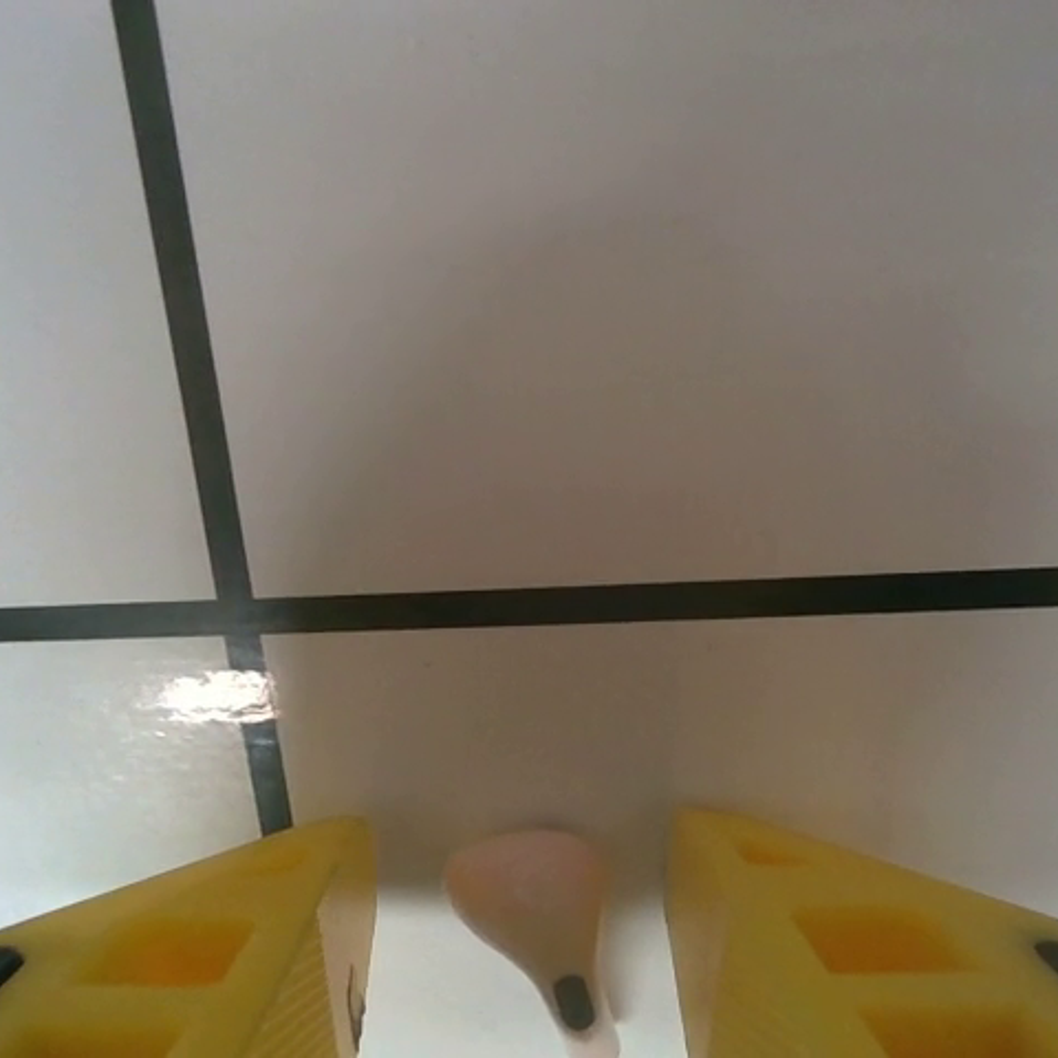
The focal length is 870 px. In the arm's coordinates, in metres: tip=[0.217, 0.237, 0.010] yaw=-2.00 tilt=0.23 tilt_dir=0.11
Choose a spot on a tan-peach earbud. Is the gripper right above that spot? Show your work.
Tan-peach earbud: at (534, 893)
Going straight down, the gripper lands at: (519, 859)
Offset right in the picture ≈ 0.002 m
Offset up in the picture ≈ -0.002 m
Picture right, in the arm's axes = (cos(yaw), sin(yaw)) = (cos(-2.00), sin(-2.00)) = (-0.416, -0.909)
Picture up, in the arm's axes = (-sin(yaw), cos(yaw)) = (0.909, -0.416)
Move = offset right × picture right + offset up × picture up = 0.002 × (-0.416, -0.909) + (-0.002) × (0.909, -0.416) = (-0.003, -0.001) m
New position = tip + move = (0.217, 0.237) + (-0.003, -0.001) = (0.214, 0.236) m
Distance to move = √((-0.003)² + (-0.001)²) = 0.003 m
Lined up (within 0.02 m)? 0.003 < 0.02, so yes
